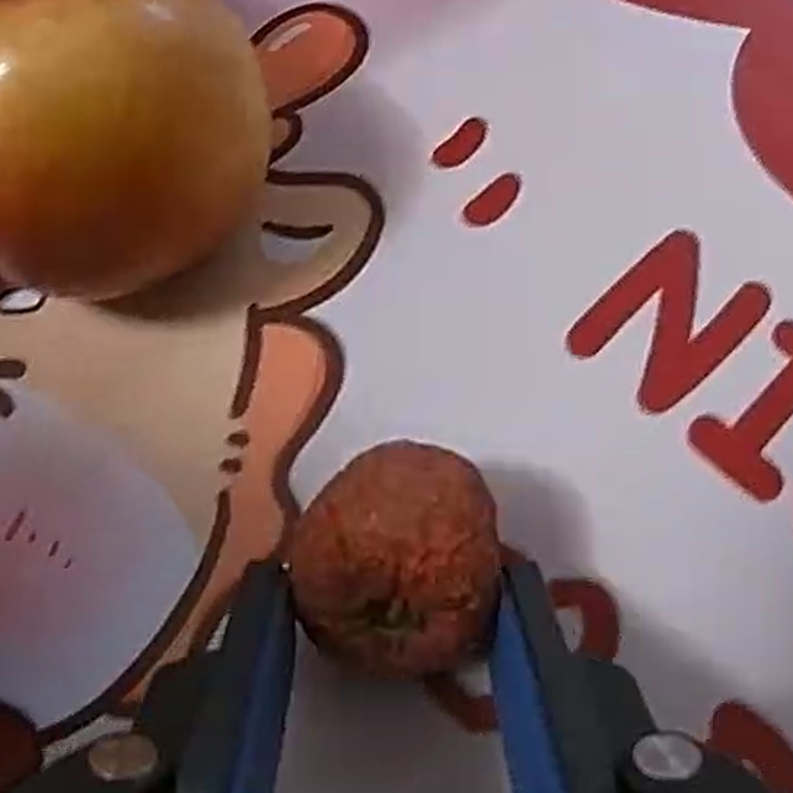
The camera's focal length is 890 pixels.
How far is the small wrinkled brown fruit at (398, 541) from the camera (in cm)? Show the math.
True span ~ 3.1 cm
Endpoints: (367, 675), (422, 444)
Apparent span = sqrt((422 - 367)**2 + (675 - 444)**2) = 237 px
Distance = focal length * true span / apparent span = 890 * 3.1 / 237 = 11.6 cm
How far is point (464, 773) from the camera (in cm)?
12.0
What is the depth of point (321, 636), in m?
0.113
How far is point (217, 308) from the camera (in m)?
0.160
